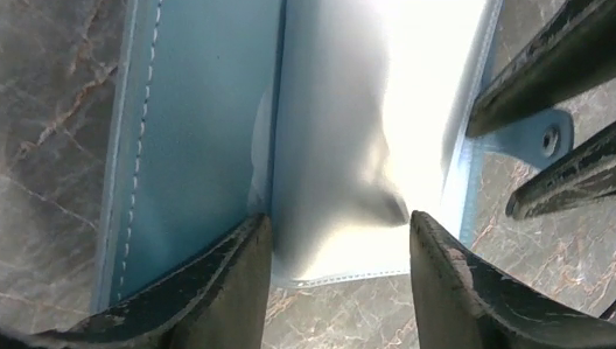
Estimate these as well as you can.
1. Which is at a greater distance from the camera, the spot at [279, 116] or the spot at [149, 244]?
the spot at [279, 116]
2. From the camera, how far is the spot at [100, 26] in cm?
12.5cm
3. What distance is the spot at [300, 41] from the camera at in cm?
13.5cm
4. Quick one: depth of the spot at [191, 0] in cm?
11.1cm
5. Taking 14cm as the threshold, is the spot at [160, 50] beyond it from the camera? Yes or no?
no
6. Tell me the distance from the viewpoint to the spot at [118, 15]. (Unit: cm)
12.6cm
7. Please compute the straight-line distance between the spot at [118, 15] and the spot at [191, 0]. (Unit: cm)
2.6cm
